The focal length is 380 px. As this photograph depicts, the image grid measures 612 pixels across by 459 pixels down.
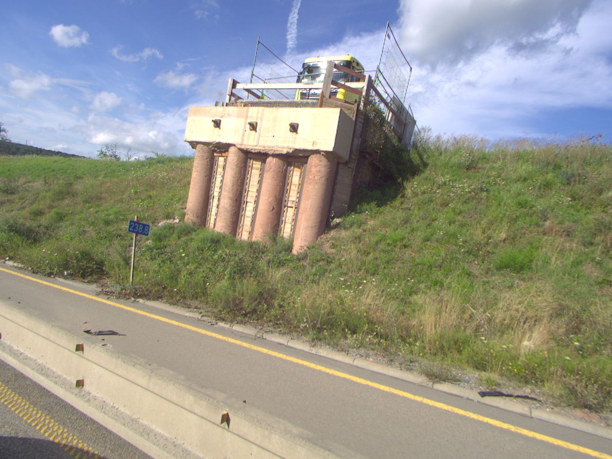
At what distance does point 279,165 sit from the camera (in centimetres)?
1214

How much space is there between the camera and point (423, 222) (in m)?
11.2

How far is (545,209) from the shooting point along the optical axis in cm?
1100

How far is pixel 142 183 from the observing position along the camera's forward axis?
17514 millimetres

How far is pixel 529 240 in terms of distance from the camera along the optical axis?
32.0 ft

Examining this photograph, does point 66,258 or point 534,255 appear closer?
point 66,258

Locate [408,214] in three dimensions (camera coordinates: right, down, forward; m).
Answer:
(3.06, -0.43, 11.55)

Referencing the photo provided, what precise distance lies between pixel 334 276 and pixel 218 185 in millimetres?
6142

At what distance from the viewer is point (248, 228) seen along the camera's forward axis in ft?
41.9

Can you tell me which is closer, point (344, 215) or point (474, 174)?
point (344, 215)

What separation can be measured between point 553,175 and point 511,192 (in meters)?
1.41

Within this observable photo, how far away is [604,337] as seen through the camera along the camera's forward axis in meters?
7.04

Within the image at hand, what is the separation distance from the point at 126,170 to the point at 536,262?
69.8ft

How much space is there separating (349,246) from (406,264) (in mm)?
1716

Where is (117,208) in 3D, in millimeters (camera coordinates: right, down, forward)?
(-8011, -872, 15576)

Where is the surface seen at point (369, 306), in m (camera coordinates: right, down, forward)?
(1.18, 1.38, 7.07)

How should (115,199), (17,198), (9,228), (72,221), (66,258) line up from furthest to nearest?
(17,198)
(115,199)
(72,221)
(9,228)
(66,258)

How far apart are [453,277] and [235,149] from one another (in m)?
7.90

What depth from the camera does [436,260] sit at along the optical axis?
9615mm

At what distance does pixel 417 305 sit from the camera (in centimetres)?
771

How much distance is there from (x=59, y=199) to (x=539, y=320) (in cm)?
1929

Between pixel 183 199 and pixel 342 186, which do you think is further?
pixel 183 199

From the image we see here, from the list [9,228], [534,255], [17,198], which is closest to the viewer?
[534,255]
